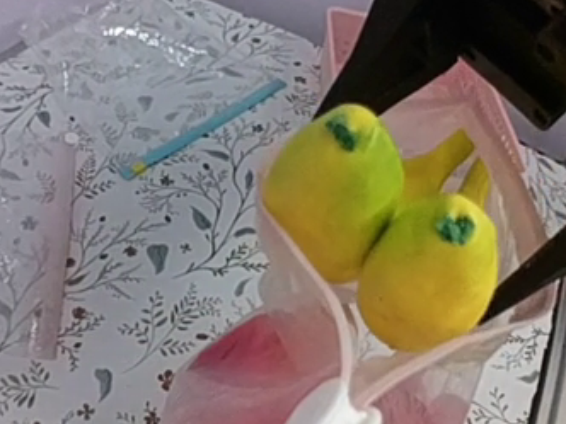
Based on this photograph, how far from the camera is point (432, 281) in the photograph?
122 mm

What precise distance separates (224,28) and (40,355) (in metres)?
0.55

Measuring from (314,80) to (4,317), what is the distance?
1.611 feet

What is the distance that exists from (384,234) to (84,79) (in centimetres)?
61.5

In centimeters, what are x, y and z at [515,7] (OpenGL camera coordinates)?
(8.4, 7.4, -18.9)

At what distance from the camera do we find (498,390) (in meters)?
0.47

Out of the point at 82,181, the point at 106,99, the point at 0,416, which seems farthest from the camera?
the point at 106,99

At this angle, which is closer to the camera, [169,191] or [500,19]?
[500,19]

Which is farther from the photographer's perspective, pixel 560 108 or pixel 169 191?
pixel 169 191

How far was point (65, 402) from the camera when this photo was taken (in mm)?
394

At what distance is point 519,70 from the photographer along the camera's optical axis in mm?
204

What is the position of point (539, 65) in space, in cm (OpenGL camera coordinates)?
(9.4, 5.4, -19.5)

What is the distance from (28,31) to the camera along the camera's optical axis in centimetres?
67.3

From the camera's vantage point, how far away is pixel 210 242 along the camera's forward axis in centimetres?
52.7

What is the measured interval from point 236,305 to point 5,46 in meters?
0.48

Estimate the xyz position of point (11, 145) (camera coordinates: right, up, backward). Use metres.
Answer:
(-0.285, 0.069, -0.562)

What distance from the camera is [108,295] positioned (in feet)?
1.53

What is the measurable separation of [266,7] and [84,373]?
66.8 cm

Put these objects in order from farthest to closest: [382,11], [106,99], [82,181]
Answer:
[106,99] > [82,181] > [382,11]

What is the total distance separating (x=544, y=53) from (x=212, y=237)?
1.301ft

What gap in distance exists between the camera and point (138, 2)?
81.5 centimetres

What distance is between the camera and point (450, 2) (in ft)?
0.63

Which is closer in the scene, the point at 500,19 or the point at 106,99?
the point at 500,19
